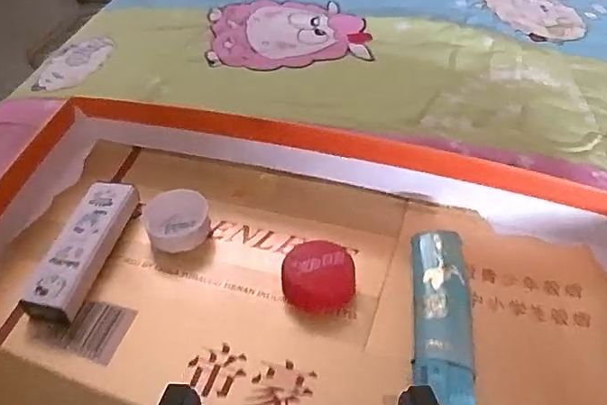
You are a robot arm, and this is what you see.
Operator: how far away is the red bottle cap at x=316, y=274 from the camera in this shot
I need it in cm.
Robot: Close to 21.9 centimetres.
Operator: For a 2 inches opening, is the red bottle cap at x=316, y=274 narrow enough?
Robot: yes
